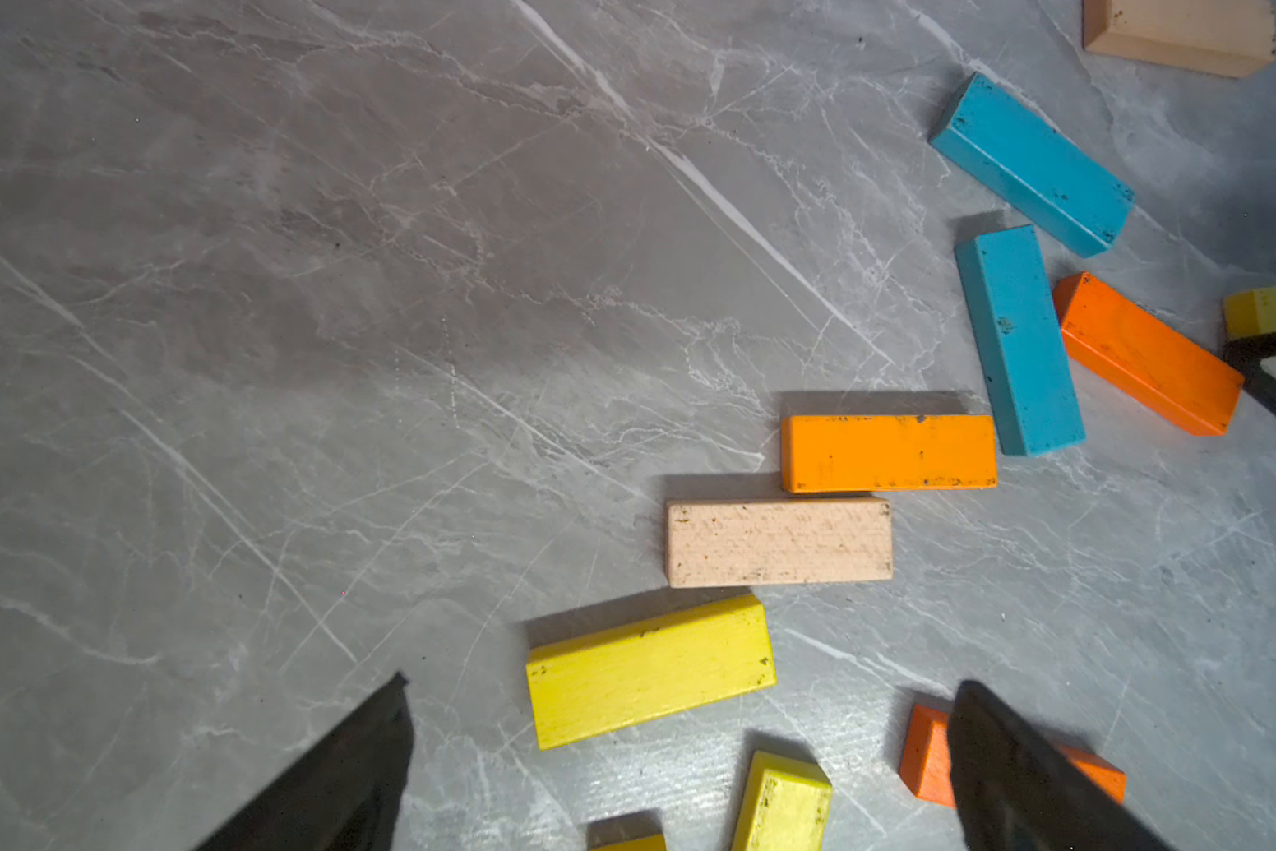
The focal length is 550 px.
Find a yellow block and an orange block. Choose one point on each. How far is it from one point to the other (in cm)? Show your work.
Yellow block: pixel (617, 678), depth ≈ 19.8 cm
Orange block: pixel (1121, 342), depth ≈ 23.8 cm
Difference in the image plane ≈ 24.3 cm
Depth difference = 23.8 − 19.8 = 4.0 cm
Total distance = √(difference in the image plane² + depth difference²) = √(24.3² + 4.0²) = 24.6 cm
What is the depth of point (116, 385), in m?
0.196
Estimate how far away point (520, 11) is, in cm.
22.5
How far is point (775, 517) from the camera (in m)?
0.210
